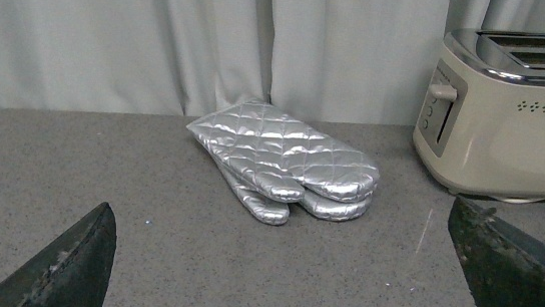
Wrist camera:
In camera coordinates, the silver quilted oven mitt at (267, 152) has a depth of 56.6 centimetres.
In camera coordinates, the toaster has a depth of 48.0 centimetres.
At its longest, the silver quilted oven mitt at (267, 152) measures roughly 28.1 centimetres.
